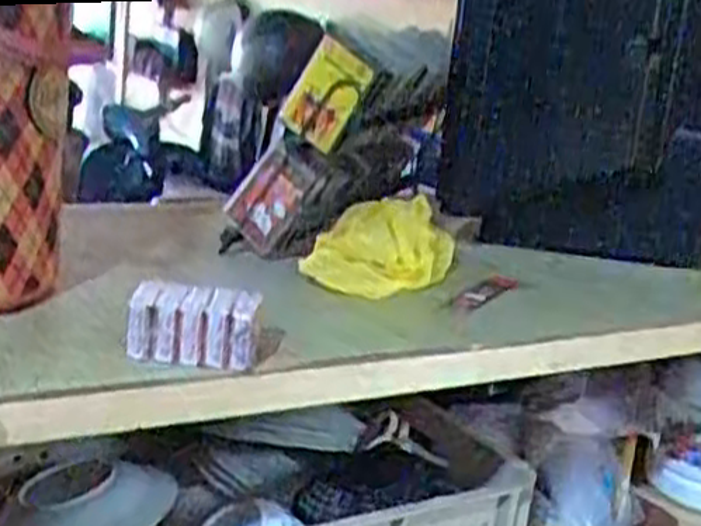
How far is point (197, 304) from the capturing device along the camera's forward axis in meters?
0.759

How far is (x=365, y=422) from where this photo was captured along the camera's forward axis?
119.8 centimetres

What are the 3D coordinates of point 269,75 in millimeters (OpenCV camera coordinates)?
(-194, -447, 2347)

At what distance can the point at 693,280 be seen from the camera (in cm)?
124.9

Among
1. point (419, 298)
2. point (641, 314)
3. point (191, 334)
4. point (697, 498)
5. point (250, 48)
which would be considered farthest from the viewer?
point (250, 48)

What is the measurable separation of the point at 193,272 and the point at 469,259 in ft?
1.034

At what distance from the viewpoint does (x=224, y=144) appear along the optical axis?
2793 millimetres

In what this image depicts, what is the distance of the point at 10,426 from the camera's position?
680 mm

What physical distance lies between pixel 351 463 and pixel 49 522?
33.9cm

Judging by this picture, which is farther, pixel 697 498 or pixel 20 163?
pixel 697 498

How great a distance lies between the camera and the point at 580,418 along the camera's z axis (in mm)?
1289

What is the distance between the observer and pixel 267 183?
3.344ft

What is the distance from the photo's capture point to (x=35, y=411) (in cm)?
68.7

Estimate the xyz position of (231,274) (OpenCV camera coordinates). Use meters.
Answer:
(-0.131, 0.013, 1.078)

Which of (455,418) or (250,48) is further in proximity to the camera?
(250,48)

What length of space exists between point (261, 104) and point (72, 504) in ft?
5.262

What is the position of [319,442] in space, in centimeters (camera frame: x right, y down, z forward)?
(-3.5, 20.5, 112.8)

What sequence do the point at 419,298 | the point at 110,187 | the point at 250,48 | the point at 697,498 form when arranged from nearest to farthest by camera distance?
the point at 419,298, the point at 697,498, the point at 250,48, the point at 110,187

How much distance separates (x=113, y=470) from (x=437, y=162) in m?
0.569

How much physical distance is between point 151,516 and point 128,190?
5.899ft

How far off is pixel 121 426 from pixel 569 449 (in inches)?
28.25

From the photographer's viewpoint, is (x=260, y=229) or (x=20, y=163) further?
(x=260, y=229)

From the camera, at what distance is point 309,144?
0.983 metres
